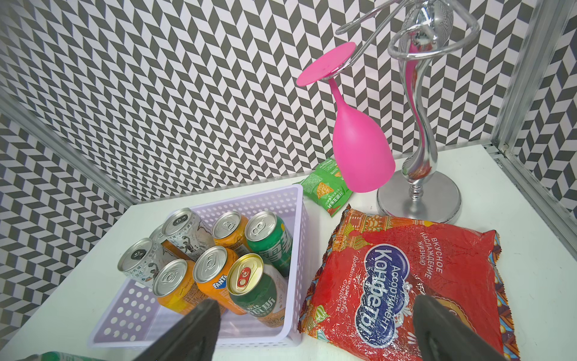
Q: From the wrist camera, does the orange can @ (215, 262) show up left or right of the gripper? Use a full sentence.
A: With the gripper as reference, the orange can @ (215, 262) sits to the left.
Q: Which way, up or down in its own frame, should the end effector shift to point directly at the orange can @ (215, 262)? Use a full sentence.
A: In the end effector's frame, the vertical direction toward the orange can @ (215, 262) is down.
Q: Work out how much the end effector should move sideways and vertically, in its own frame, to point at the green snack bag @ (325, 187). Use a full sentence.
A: In the gripper's own frame, pointing the fingers straight at the green snack bag @ (325, 187) calls for a shift of 4.5 cm to the right and 11.3 cm down.
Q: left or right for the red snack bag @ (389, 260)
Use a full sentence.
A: The lateral correction needed for the red snack bag @ (389, 260) is to the right.
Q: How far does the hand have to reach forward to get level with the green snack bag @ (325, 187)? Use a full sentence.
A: Projected onto the approach axis, the distance from the fingertips to the green snack bag @ (325, 187) comes to 35.1 cm.
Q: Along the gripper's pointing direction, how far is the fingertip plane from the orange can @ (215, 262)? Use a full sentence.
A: Moving straight along its axis, the tool tip reaches the level of the orange can @ (215, 262) after 15.6 cm.
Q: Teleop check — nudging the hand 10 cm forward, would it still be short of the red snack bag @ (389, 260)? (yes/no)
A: Yes.
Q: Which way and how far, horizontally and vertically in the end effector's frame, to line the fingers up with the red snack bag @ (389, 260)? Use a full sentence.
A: To center the red snack bag @ (389, 260) on the tool axis, the gripper moves 12.1 cm to the right and 12.8 cm down.
